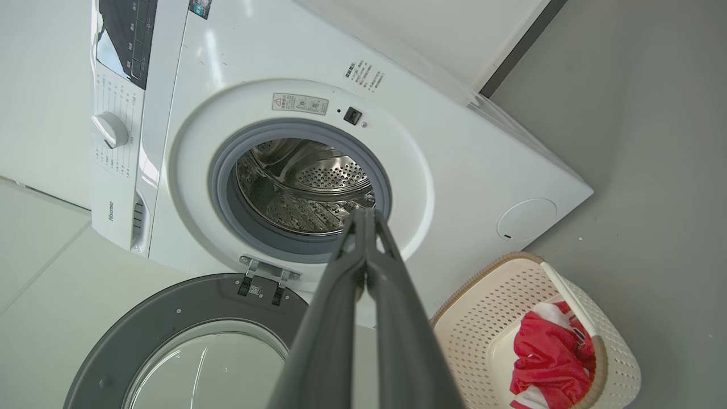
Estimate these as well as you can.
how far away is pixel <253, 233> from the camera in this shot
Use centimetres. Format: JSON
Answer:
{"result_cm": 60.7}
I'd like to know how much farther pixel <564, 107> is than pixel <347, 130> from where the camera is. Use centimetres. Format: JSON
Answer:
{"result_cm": 22.5}
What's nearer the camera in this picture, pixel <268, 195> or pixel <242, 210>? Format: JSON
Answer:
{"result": "pixel <242, 210>"}
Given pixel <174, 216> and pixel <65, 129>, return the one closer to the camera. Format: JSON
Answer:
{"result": "pixel <174, 216>"}
